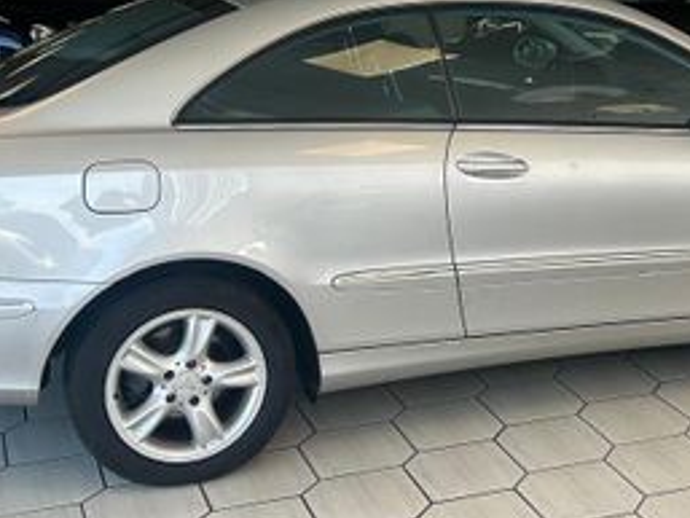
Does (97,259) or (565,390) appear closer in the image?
(97,259)

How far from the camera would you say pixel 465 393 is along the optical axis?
13.0 feet

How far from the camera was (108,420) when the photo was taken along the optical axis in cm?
329

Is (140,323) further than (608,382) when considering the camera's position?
No

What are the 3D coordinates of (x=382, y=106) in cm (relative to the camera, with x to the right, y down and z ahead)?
(10, -42, 338)

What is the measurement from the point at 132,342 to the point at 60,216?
0.38m

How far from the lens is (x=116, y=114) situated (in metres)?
3.21

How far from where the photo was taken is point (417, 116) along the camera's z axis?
3386mm

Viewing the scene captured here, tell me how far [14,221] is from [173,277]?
412mm

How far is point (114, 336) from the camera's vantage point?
10.6ft

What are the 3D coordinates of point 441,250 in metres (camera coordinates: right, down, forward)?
(0.26, -0.02, 3.34)

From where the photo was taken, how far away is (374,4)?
341 centimetres

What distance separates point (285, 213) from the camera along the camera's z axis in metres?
3.21

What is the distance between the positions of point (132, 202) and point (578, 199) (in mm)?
1210

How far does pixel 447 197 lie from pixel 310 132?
1.33 ft

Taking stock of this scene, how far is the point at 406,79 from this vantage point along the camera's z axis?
3.41 m

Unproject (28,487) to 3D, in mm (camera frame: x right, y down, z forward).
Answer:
(-840, 601, 3499)

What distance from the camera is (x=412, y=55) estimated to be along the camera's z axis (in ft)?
11.2

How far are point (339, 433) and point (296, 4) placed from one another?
1.27m

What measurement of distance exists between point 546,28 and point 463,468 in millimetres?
1299

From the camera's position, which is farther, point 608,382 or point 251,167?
point 608,382
